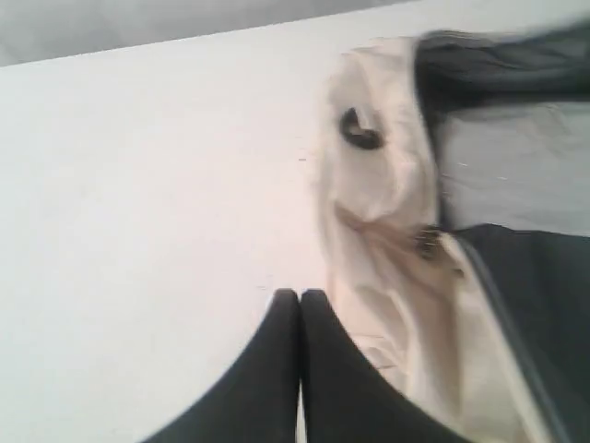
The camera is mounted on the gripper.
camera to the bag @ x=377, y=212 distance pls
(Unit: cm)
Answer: 31.5 cm or so.
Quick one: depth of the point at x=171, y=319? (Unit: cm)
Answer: 44.5 cm.
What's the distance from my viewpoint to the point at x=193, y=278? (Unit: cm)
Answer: The point at x=193, y=278 sits about 46.9 cm away.
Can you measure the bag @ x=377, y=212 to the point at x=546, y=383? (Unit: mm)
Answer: Best guess: 138 mm.
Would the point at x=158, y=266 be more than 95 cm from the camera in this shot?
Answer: No
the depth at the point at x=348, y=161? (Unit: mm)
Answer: About 334 mm from the camera.
